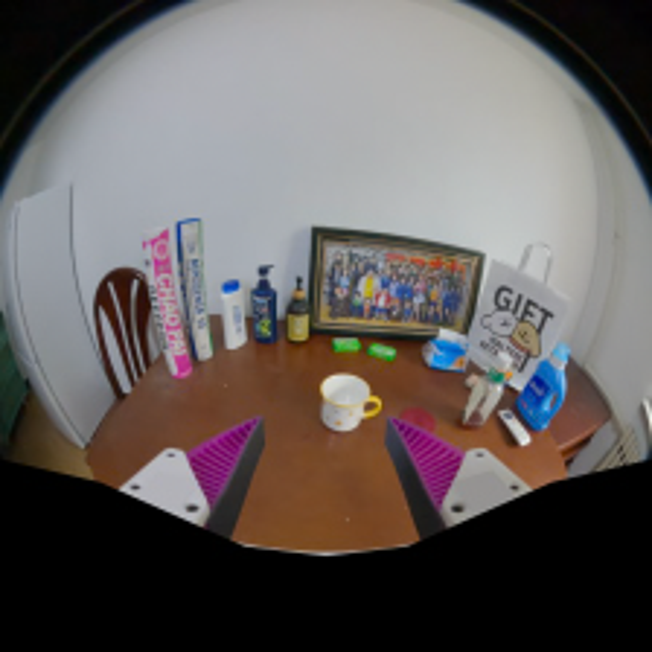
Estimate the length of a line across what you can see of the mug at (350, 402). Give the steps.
True span ≈ 11.3 cm
Edges: (350, 376), (350, 429)
Span in the image = 429 - 376 = 53 px
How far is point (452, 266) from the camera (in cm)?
78.6
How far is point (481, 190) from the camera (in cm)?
70.1
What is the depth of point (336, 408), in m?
0.470
